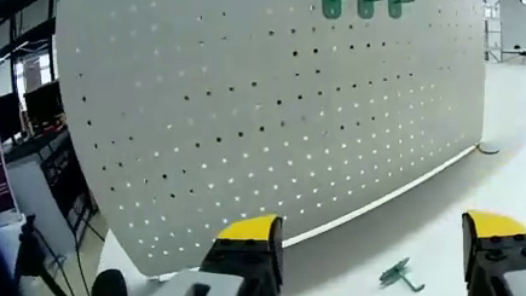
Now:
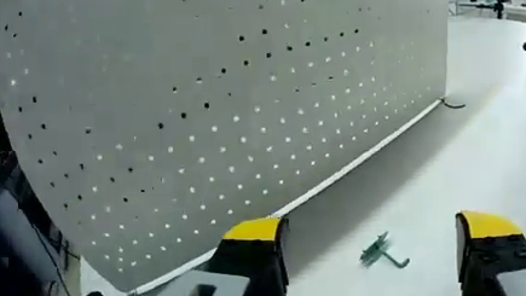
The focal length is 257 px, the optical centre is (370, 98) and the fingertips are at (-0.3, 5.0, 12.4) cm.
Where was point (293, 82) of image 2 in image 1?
[339, 119]
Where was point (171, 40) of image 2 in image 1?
[234, 69]
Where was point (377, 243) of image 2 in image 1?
[397, 267]
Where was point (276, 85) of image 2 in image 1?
[324, 119]
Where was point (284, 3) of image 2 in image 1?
[336, 49]
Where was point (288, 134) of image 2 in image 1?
[330, 164]
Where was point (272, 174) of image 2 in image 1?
[311, 197]
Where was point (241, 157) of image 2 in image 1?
[285, 178]
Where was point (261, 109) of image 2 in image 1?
[309, 138]
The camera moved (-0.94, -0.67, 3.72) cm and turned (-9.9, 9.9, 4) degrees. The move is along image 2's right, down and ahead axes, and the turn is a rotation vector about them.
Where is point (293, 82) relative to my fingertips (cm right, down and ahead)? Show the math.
Same point in image 1: (339, 119)
Lens distortion: small
Without the rotation = (339, 119) rotated by (9.9, -9.9, -4) degrees = (292, 78)
Disparity in y = 78 - 82 = -4 px, too small to triangulate
Depth by eye ~ 27.8 cm
Right of the camera ~ -8.6 cm
Down from the camera ~ -1.7 cm
Offset = (right, down, depth) - fingertips = (-8.6, -1.7, 27.8) - (-0.3, 5.0, 12.4) = (-8.3, -6.7, 15.4) cm
Is that point where the fingertips would close? no
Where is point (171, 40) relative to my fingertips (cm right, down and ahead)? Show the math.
Same point in image 1: (234, 69)
Lens distortion: too large to triangulate
Depth by eye ~ 16.8 cm
Right of the camera ~ -17.2 cm
Down from the camera ~ -5.0 cm
Offset = (right, down, depth) - fingertips = (-17.2, -5.0, 16.8) - (-0.3, 5.0, 12.4) = (-16.9, -10.0, 4.4) cm
Is that point where the fingertips would close? no
